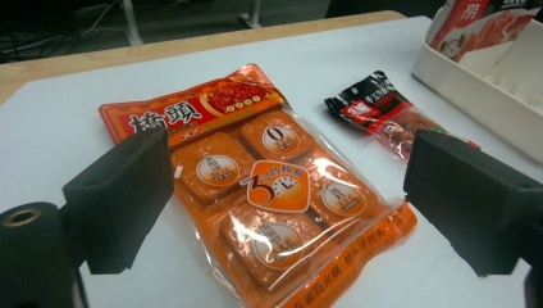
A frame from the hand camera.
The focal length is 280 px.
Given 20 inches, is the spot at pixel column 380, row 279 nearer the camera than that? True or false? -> True.
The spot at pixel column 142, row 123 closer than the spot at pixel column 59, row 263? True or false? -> False.
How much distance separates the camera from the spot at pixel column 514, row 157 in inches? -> About 13.0 inches.
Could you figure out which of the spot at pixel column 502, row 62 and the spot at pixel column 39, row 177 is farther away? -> The spot at pixel column 502, row 62.
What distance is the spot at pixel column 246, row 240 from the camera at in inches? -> About 7.6 inches.
